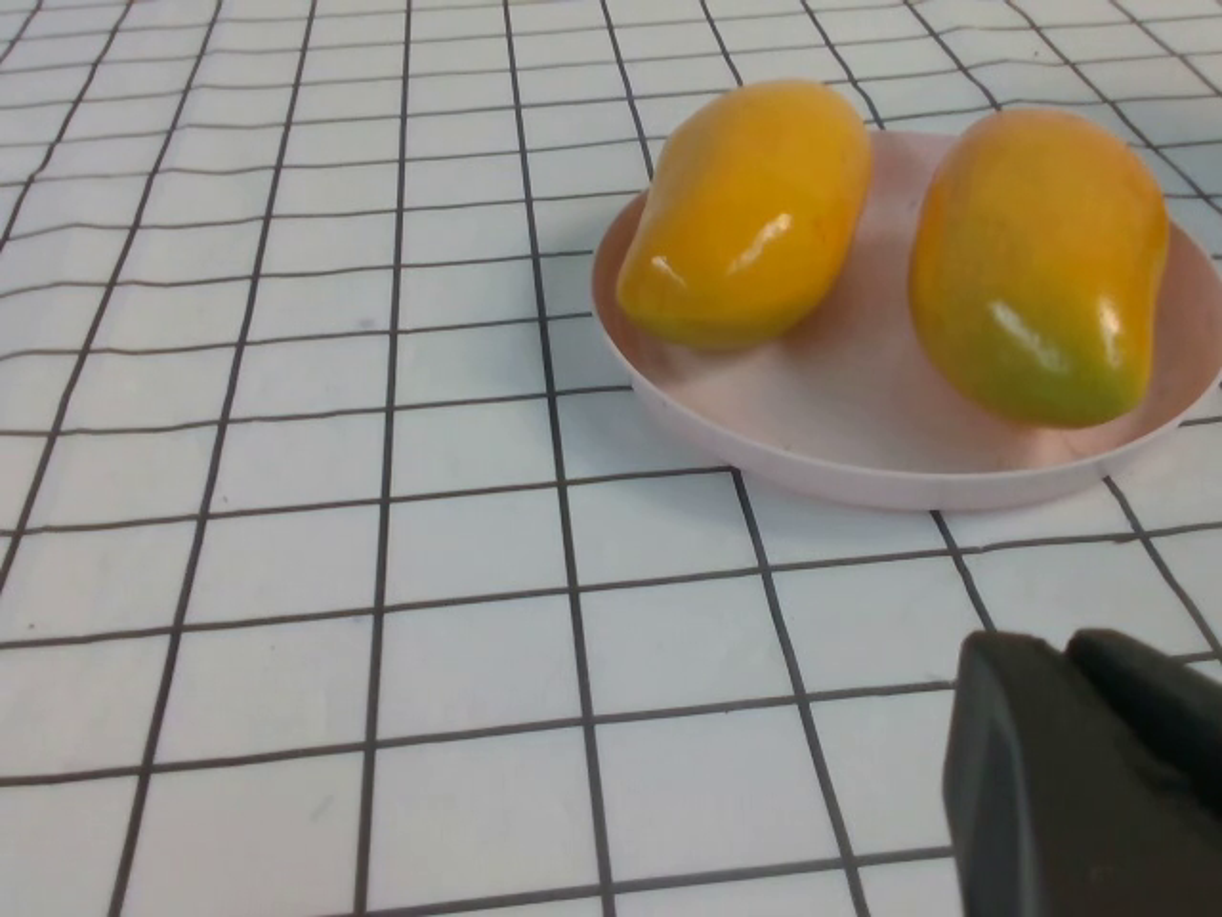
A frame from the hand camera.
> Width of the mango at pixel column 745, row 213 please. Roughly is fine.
6 cm
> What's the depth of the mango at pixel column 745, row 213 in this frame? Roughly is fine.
32 cm
